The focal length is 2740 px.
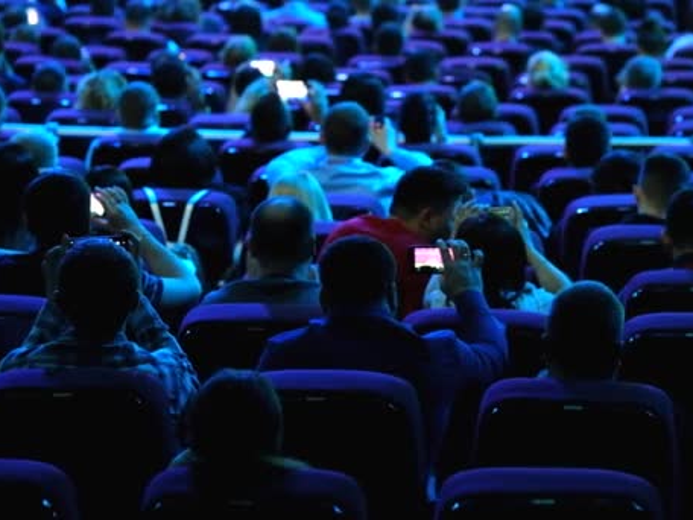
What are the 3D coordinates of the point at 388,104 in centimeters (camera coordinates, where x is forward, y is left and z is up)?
(1629, -25, 93)

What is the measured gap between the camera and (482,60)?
18942mm

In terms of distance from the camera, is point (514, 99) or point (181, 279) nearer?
point (181, 279)

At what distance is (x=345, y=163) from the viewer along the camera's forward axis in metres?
12.1

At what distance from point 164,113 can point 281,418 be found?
376 inches

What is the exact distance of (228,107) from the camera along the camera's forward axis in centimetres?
1694

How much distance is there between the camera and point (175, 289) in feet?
30.0

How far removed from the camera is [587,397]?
21.5ft

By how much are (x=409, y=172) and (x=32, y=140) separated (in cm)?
235

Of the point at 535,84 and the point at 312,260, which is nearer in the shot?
the point at 312,260

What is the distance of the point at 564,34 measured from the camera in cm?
2235

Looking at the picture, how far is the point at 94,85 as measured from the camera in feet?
49.5

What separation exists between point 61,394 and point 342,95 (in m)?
8.24

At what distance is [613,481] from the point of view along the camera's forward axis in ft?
18.3

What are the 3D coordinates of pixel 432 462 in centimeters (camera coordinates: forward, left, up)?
(732, -23, -54)

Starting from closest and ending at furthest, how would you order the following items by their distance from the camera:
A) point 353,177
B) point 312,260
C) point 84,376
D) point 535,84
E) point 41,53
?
point 84,376 → point 312,260 → point 353,177 → point 535,84 → point 41,53

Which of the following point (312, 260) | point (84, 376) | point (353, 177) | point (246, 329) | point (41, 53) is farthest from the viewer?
point (41, 53)

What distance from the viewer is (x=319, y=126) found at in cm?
1422

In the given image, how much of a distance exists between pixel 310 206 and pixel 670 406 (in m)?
4.08

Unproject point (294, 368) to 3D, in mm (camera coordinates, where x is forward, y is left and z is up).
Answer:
(7396, 142, -294)

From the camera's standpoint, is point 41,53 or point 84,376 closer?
point 84,376

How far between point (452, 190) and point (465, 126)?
16.9 feet

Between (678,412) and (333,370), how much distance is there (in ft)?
4.16
